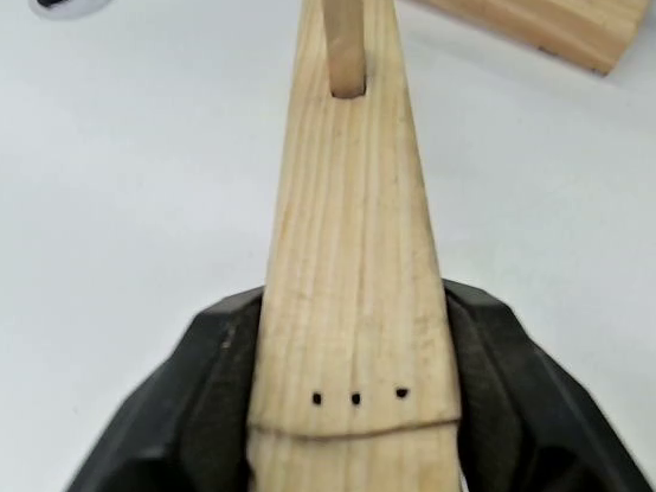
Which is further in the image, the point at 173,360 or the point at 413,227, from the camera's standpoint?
the point at 413,227

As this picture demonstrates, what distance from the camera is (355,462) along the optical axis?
6.0cm

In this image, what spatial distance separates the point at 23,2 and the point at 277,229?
298 millimetres

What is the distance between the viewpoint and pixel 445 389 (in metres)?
0.065

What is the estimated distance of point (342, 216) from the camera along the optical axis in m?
0.094

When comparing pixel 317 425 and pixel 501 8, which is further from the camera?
pixel 501 8

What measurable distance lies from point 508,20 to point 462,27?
1.06 inches

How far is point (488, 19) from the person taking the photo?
0.234m

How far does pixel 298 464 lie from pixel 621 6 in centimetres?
27.8

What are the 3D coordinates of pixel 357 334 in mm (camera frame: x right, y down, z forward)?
(6, 18, 72)

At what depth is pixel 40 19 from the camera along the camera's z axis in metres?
0.250

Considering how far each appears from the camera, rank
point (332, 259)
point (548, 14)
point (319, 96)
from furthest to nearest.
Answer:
point (548, 14)
point (319, 96)
point (332, 259)

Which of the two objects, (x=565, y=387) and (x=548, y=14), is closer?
(x=565, y=387)

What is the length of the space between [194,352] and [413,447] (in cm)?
4.2

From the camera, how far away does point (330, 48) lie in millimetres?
111

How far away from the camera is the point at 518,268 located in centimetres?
16.6

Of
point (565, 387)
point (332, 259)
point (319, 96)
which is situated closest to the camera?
point (565, 387)

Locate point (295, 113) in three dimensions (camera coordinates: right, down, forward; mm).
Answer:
(-10, -42, 119)

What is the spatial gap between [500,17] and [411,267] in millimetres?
224

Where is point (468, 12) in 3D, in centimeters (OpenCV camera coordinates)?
(8.9, -14.7, 23.8)

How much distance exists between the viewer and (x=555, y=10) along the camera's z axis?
0.697 feet

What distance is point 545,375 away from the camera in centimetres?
5.6
